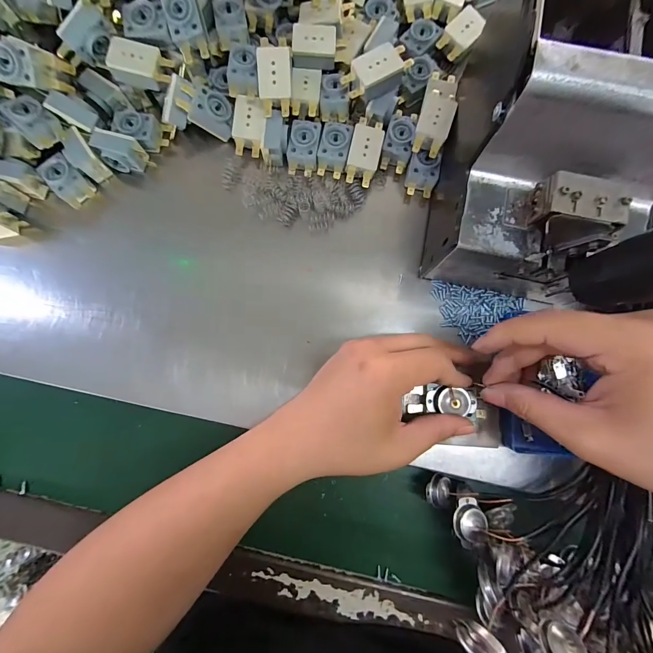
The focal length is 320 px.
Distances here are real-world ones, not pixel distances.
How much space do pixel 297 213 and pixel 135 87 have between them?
184 millimetres

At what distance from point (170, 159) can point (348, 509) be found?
369mm

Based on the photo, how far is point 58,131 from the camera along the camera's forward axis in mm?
273

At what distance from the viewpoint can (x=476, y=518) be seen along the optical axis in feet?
0.80

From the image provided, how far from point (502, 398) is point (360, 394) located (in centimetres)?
9.2

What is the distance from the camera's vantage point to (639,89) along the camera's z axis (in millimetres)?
149

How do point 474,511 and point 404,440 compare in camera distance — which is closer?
point 404,440

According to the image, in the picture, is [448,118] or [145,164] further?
[145,164]

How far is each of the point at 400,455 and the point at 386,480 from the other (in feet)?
0.28

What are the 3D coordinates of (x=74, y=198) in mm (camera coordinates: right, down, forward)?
(-225, -115, 285)

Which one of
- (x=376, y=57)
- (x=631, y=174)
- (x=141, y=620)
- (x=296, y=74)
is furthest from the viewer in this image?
(x=296, y=74)

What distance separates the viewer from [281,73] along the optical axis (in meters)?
0.26

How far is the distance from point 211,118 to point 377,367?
261 mm

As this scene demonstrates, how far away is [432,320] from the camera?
28.3 cm

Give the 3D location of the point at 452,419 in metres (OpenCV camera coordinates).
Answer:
(0.088, 0.065, 0.224)

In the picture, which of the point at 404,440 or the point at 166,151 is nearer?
the point at 404,440

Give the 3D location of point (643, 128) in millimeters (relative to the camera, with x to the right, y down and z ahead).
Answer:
(160, -100, 161)

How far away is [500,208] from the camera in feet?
0.69

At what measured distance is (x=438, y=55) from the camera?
0.30 metres

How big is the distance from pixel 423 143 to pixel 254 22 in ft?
0.62

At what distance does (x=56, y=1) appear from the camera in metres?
0.26

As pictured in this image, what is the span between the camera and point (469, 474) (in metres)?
0.26

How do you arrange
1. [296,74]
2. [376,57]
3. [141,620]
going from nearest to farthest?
[141,620]
[376,57]
[296,74]
